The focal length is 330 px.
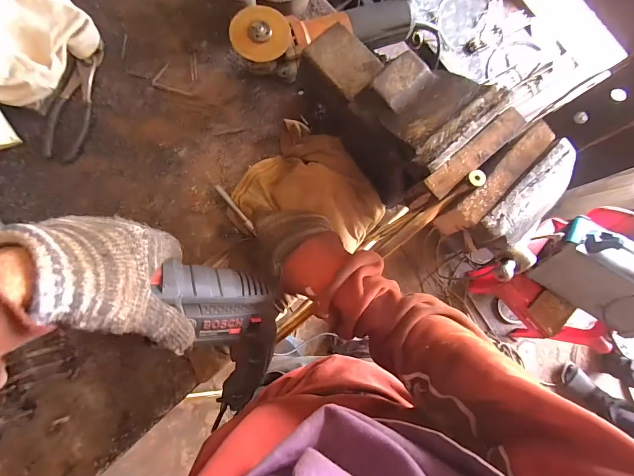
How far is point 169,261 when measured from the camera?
0.324m

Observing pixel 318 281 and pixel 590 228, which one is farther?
pixel 590 228

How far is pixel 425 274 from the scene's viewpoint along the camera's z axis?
138.3 centimetres

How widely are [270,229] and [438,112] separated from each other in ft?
0.723

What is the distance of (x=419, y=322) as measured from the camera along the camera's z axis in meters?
0.319

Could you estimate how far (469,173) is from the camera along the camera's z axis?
0.309 metres

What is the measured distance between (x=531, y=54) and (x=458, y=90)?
0.978 m

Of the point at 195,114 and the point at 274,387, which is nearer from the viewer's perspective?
the point at 274,387

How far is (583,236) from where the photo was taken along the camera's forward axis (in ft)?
3.204

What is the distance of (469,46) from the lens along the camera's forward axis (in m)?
1.057

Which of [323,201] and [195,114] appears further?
[195,114]

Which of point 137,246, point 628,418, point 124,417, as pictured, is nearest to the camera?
point 137,246

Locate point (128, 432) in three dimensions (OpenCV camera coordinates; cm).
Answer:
(-24.2, 24.8, 42.4)

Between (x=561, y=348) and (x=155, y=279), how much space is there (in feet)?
5.111

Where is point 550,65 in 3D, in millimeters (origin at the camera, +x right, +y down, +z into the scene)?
(727, -537, 1031)

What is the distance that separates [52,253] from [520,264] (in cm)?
45.6

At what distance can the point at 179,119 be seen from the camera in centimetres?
49.9

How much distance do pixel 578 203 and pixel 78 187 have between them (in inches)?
61.39

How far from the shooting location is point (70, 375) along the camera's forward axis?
430mm

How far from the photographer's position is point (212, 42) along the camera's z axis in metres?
0.521

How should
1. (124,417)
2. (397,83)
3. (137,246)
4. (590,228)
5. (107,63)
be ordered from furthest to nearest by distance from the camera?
1. (590,228)
2. (107,63)
3. (124,417)
4. (397,83)
5. (137,246)

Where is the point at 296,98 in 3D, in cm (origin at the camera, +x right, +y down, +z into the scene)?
(-3.3, -22.7, 54.2)

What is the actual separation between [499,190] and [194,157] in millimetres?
408
